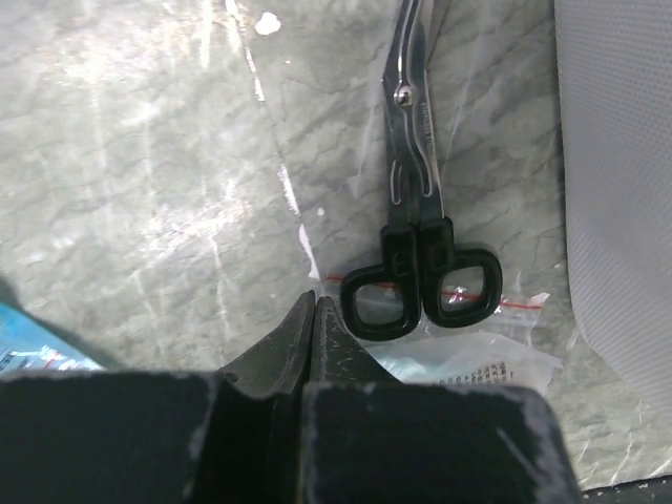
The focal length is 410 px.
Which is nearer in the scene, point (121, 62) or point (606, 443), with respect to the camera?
point (121, 62)

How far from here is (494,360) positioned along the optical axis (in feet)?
0.58

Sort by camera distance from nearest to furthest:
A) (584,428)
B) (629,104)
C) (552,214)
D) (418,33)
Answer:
(629,104) < (418,33) < (552,214) < (584,428)

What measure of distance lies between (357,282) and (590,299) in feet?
0.27

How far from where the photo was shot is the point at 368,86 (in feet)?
0.43

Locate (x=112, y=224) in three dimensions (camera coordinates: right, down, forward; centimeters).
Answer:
(-7.9, -1.1, 14.6)

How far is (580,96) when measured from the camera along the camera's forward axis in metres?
0.12

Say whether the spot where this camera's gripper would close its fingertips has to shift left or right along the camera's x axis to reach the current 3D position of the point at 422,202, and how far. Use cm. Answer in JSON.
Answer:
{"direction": "right", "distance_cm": 3.7}

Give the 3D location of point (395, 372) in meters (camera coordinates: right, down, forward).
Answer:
(0.025, 0.049, 0.172)

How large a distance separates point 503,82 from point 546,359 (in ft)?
0.39

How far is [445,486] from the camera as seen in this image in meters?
0.03

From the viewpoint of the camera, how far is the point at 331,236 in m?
0.15

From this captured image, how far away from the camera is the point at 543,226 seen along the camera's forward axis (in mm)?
153

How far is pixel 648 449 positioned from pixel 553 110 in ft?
0.62

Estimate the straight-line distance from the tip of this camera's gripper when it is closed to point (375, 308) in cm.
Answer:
2.7

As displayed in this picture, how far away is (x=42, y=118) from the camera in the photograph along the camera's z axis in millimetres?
130

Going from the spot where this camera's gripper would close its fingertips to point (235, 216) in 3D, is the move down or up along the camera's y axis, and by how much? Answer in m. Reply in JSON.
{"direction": "up", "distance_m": 0.031}

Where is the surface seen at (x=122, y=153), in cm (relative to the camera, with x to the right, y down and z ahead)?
(-7.1, -3.4, 13.6)

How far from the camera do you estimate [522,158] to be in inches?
5.59

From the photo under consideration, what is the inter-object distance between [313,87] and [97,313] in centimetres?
12.0

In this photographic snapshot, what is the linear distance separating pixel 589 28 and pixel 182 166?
0.13m

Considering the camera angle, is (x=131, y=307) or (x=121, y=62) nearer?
(x=121, y=62)

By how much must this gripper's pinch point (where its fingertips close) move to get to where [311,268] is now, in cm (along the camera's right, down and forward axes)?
(-0.3, -1.2, 0.8)

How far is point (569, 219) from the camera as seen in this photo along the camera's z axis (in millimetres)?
142

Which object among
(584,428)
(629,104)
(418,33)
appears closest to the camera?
(629,104)

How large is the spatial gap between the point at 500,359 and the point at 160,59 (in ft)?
0.56

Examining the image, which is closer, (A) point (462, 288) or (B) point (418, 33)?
(B) point (418, 33)
